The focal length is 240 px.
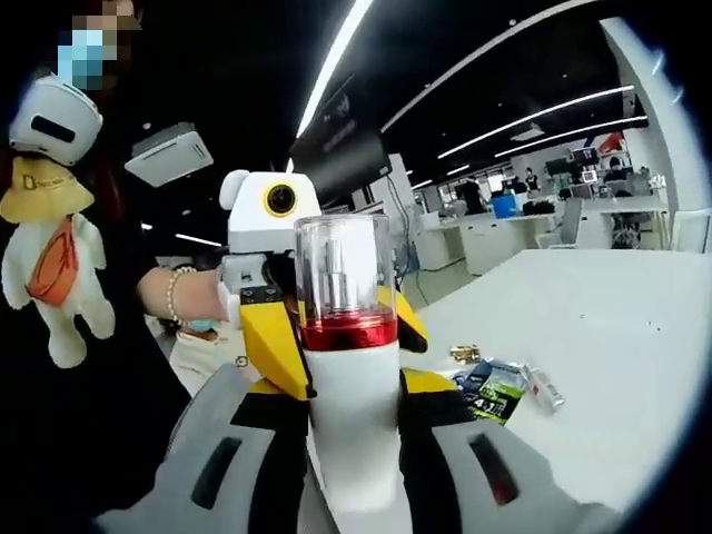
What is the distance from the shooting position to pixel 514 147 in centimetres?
417.3

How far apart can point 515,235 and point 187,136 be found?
376.1cm

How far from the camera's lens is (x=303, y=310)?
88mm

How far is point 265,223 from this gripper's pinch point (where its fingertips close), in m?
0.12

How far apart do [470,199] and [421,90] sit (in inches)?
100.15

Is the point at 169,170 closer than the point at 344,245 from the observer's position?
No

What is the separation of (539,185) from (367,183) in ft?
18.02

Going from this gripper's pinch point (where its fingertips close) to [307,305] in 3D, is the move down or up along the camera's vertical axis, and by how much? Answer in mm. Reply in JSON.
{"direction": "up", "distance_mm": 41}

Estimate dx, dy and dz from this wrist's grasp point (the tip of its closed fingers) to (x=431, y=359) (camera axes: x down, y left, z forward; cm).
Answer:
(14.3, -15.6, 33.2)

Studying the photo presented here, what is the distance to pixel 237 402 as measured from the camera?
0.30 meters

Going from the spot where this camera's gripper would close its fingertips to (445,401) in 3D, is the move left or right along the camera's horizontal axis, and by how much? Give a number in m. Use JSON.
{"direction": "right", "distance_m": 0.024}

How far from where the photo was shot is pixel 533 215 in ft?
6.33

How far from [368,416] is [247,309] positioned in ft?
0.23

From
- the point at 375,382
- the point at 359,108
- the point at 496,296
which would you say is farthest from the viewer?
the point at 496,296

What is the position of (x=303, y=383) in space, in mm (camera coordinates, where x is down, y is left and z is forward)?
(40, 17, 73)

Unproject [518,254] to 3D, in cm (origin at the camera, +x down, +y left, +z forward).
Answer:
(-6.6, -81.1, 94.3)

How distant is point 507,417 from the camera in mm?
229

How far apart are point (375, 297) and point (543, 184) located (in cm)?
593.8

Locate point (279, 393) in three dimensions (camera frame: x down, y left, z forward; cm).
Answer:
(5.1, 3.0, 8.3)

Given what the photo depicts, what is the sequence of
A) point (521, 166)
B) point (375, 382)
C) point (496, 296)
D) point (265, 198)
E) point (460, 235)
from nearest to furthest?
point (375, 382)
point (265, 198)
point (496, 296)
point (460, 235)
point (521, 166)

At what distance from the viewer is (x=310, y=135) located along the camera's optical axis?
32.50 inches

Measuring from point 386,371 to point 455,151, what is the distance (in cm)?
601.5

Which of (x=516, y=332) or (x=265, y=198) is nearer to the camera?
(x=265, y=198)

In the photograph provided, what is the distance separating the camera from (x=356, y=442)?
0.08 metres

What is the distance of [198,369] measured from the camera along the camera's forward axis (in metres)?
0.56

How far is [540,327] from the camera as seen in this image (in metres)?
0.39

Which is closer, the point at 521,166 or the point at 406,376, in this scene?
the point at 406,376
